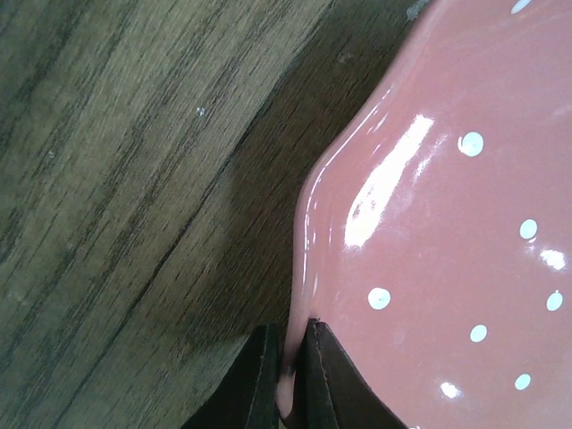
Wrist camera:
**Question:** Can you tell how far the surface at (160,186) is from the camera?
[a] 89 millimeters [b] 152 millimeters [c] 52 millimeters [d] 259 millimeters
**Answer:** [a] 89 millimeters

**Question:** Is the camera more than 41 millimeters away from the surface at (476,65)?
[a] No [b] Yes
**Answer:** [b] Yes

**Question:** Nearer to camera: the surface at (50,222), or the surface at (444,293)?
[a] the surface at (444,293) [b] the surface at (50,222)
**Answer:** [b] the surface at (50,222)

